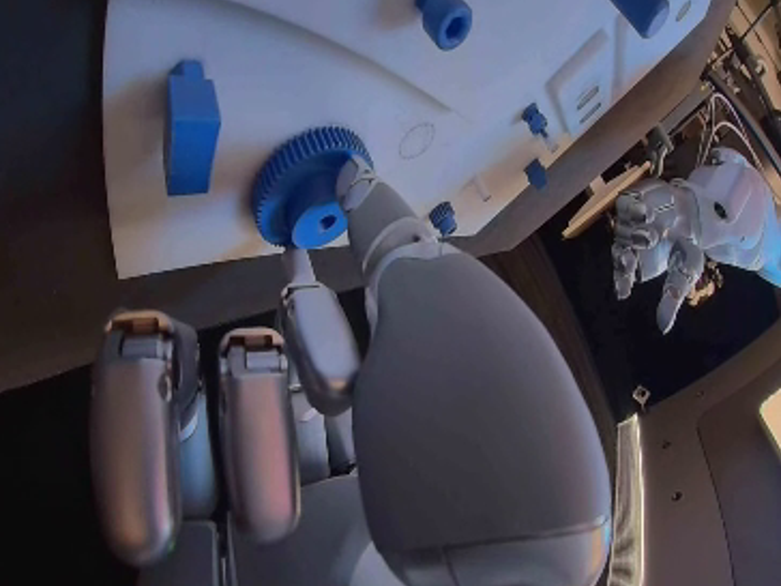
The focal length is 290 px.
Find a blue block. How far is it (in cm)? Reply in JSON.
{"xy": [192, 127], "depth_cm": 5.5}
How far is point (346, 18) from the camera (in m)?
0.07
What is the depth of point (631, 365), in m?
2.11
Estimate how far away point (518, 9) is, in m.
0.09
